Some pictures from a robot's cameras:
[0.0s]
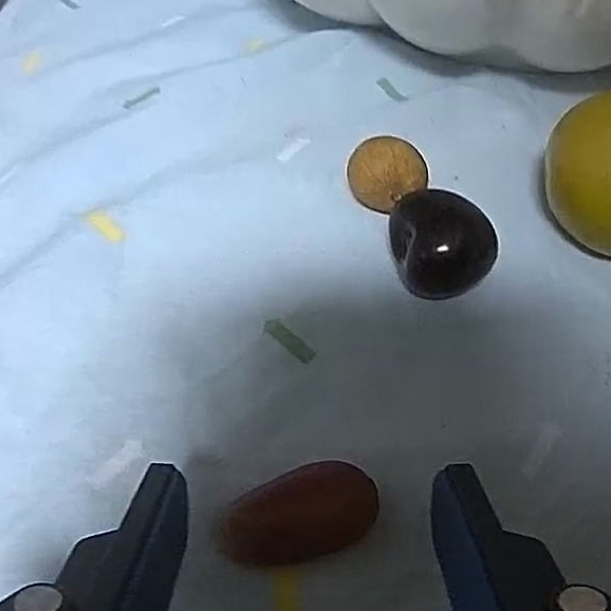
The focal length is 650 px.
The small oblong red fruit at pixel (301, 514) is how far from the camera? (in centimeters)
12.4 cm
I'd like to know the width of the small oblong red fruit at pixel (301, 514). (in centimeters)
1.9 cm
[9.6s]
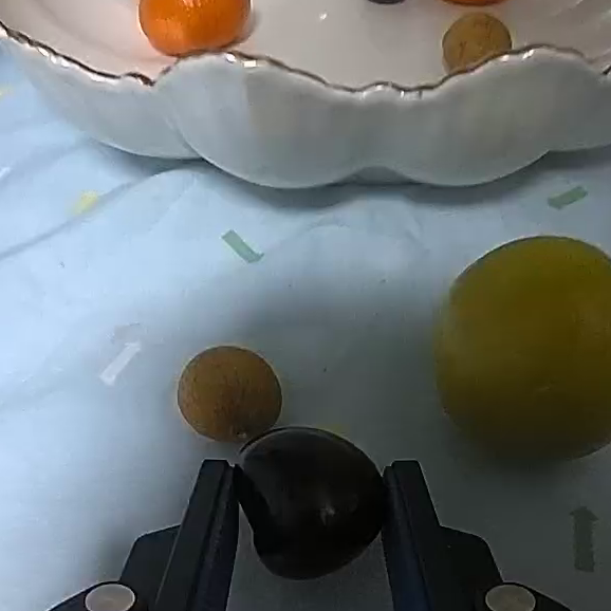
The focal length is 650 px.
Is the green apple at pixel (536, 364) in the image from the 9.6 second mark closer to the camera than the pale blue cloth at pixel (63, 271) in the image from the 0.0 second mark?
yes
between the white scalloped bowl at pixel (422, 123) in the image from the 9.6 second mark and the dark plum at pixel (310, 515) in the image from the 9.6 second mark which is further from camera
the white scalloped bowl
